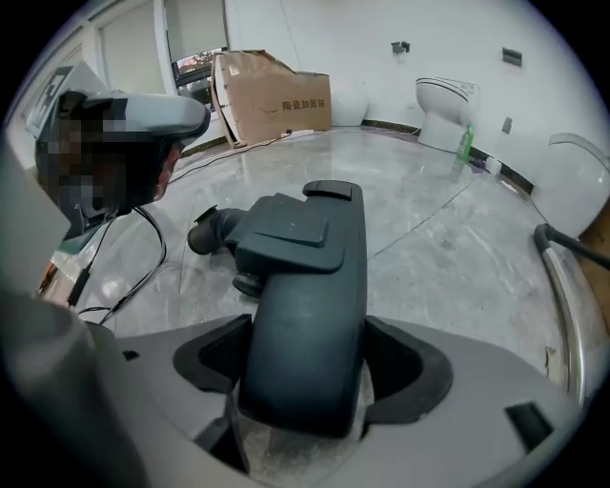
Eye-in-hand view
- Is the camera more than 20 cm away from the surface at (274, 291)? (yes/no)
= No.
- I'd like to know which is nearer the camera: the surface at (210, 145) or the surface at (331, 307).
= surface at (331, 307)
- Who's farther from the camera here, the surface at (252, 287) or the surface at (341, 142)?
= surface at (341, 142)
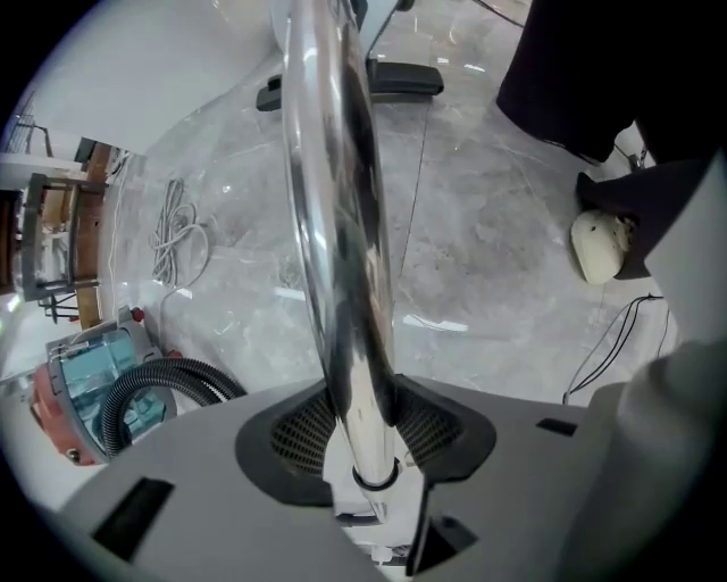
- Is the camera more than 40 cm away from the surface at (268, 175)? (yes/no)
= No.
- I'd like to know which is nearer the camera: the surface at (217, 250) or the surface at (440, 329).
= surface at (440, 329)
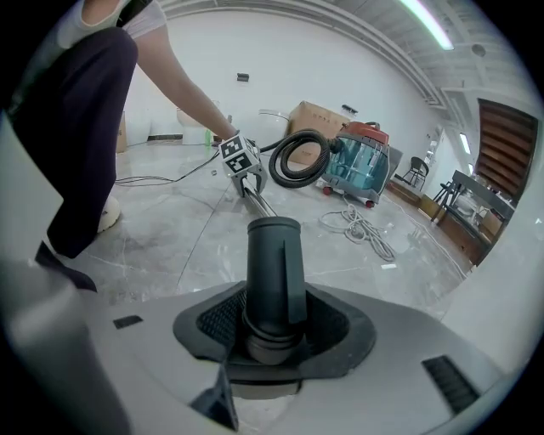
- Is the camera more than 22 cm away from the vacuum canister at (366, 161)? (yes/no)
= Yes.
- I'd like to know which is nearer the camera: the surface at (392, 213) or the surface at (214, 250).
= surface at (214, 250)
